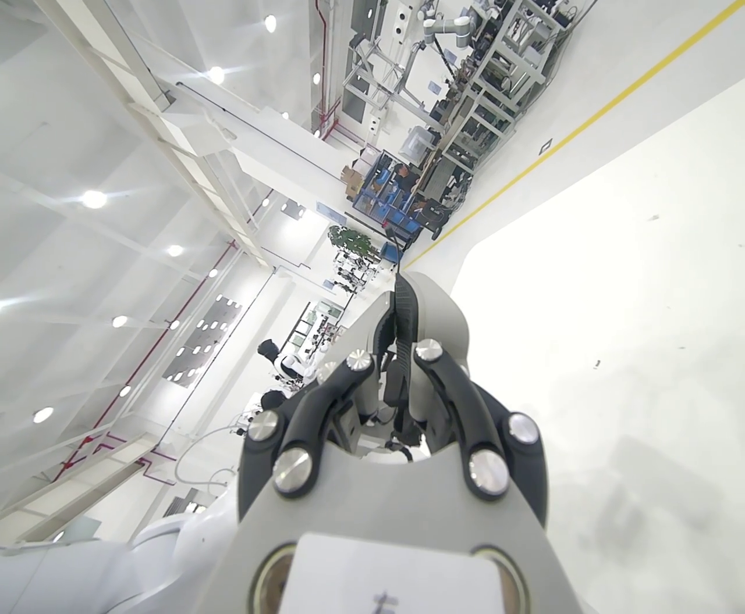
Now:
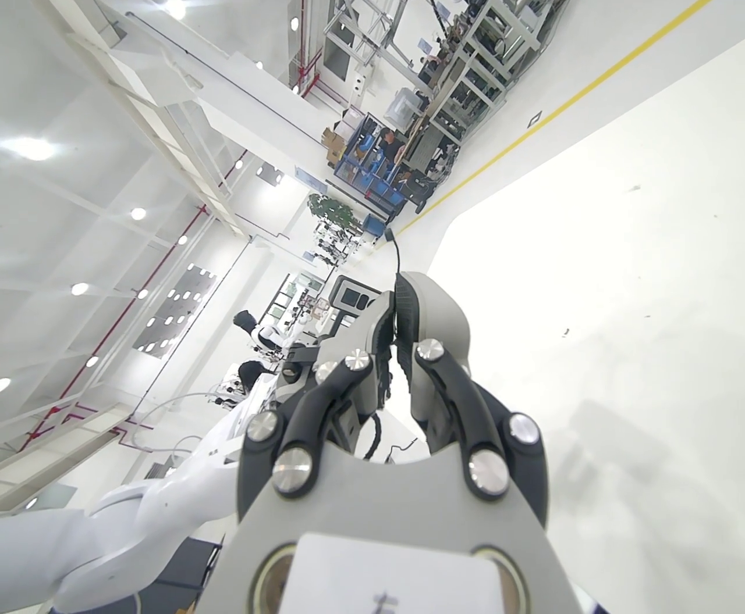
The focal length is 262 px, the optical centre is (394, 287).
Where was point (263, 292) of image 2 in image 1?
[285, 320]
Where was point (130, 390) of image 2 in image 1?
[157, 420]
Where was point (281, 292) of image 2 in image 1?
[302, 320]
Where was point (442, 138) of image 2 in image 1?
[454, 168]
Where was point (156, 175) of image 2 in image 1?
[193, 215]
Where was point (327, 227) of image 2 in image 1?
[346, 255]
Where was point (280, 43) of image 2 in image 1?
[304, 96]
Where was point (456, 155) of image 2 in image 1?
[469, 183]
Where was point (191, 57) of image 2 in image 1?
[228, 113]
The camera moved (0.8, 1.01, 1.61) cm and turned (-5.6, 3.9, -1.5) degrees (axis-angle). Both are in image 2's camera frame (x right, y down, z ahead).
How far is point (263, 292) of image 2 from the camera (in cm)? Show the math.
Same point in image 1: (285, 320)
Lens distortion: small
Without the rotation = (285, 320) rotated by (5.6, -3.9, 1.5) degrees = (264, 292)
Shift in x = 264 − 263 = 1 px, too small to triangulate
Estimated depth ≈ 623.8 cm
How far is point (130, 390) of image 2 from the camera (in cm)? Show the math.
Same point in image 1: (157, 420)
Lens distortion: small
Without the rotation = (157, 420) rotated by (5.6, -3.9, 1.5) degrees = (131, 390)
Shift in x = 131 − 130 = 1 px, too small to triangulate
Estimated depth ≈ 547.2 cm
